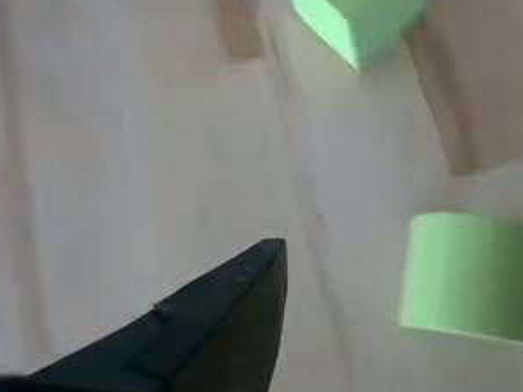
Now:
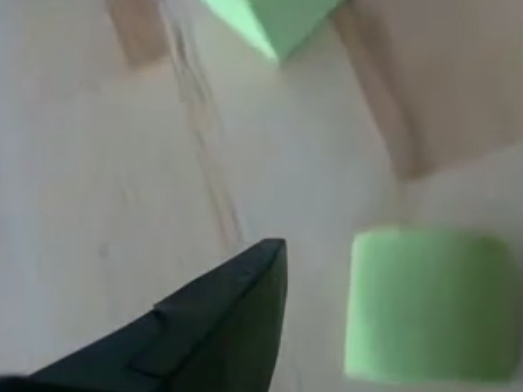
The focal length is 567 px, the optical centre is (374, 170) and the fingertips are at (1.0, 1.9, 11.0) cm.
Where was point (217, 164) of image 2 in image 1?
[301, 151]
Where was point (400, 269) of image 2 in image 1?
[449, 245]
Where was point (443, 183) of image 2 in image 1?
[488, 180]
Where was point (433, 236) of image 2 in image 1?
[477, 221]
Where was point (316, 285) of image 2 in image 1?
[378, 255]
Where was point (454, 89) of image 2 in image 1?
[502, 103]
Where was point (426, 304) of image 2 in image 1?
[472, 274]
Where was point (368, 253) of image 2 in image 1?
[423, 231]
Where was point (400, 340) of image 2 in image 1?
[447, 302]
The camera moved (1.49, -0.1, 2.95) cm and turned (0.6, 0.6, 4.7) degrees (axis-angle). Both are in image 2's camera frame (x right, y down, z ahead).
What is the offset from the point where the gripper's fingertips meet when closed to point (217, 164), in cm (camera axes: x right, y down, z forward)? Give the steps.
Match in image 1: (301, 151)
Lens distortion: small
Corrected for the turn = (301, 151) rotated by (-0.6, -0.6, -4.7) degrees = (294, 163)
Shift in x = 294 - 217 = 77 px
Pixels from centre = 294 - 374 = -80 px
Depth = (focal length * move right - pixels from centre * move ahead) / shift = (567 * 1.49 - (-80) * 2.95) / 77 = (844.83 - (-236)) / 77 = 1080.83 / 77 = 14.0 cm
Right of the camera = (x - centre x) * depth / focal length = (217 - 374) * 14.0 / 567 = -3.9 cm
Down from the camera = (y - centre y) * depth / focal length = (164 - 170) * 14.0 / 567 = -0.1 cm
From the fingertips = (right, down, depth) - fingertips = (-3.9, -0.1, 14.0) - (1.0, 1.9, 11.0) = (-4.9, -2.0, 3.0) cm
Between the fingers? no
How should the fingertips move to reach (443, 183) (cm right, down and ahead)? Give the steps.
Match in image 1: (488, 180)
Lens distortion: small
Corrected for the turn = (488, 180) rotated by (-0.6, -0.6, -4.7) degrees = (483, 177)
Shift in x = 483 - 443 = 40 px
Pixels from centre = 483 - 374 = 109 px
Depth = (focal length * move right - pixels from centre * move ahead) / shift = (567 * 1.49 - 109 * 2.95) / 40 = (844.83 - 321.55) / 40 = 523.28 / 40 = 13.1 cm
Right of the camera = (x - centre x) * depth / focal length = (443 - 374) * 13.1 / 567 = 1.6 cm
Down from the camera = (y - centre y) * depth / focal length = (183 - 170) * 13.1 / 567 = 0.3 cm
From the fingertips = (right, down, depth) - fingertips = (1.6, 0.3, 13.1) - (1.0, 1.9, 11.0) = (0.6, -1.6, 2.1) cm
Between the fingers? no
